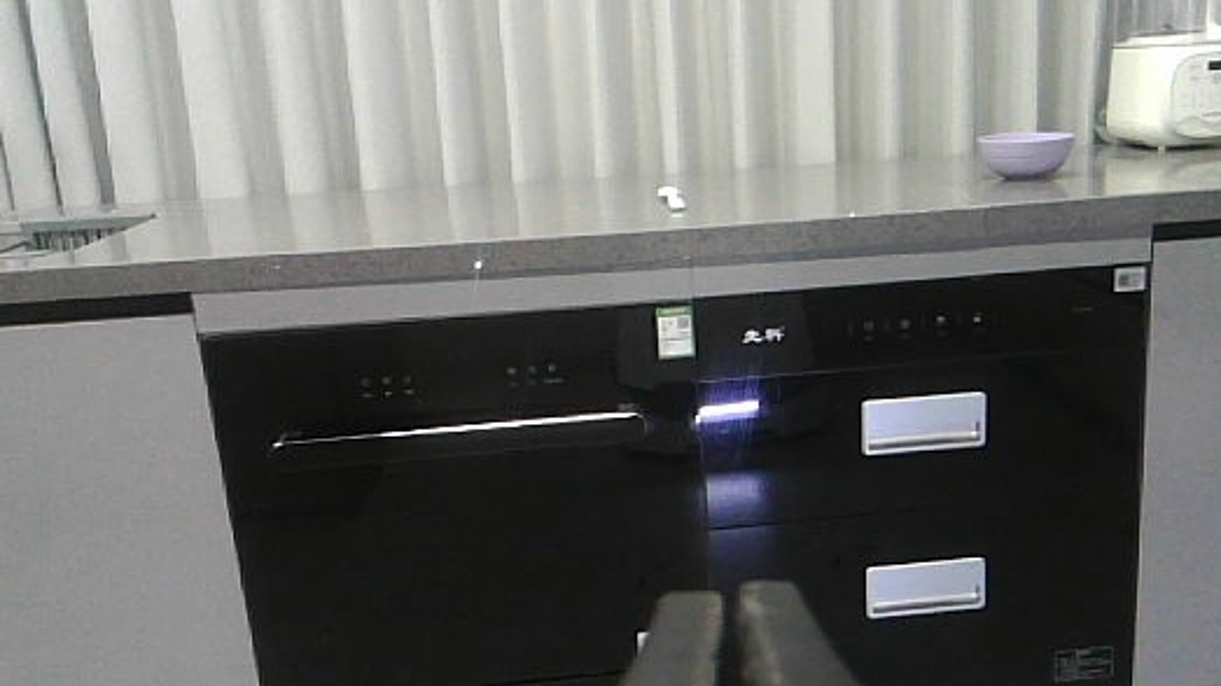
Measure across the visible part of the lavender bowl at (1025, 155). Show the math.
Real size ≈ 11.4 cm
Endpoints: (981, 158), (1068, 154)
Apparent size = √((1068 − 981)² + (158 − 154)²) = 87 px
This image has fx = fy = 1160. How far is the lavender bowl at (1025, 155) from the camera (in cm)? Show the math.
Depth = focal length × real size / apparent size = 1160 × 11.4 / 87 = 152.0 cm
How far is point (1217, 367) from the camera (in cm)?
150.8
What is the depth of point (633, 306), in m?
1.406
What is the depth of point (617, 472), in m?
1.461
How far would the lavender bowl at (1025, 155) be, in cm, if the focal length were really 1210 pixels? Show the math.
Depth = focal length × real size / apparent size = 1210 × 11.4 / 87 = 158.6 cm
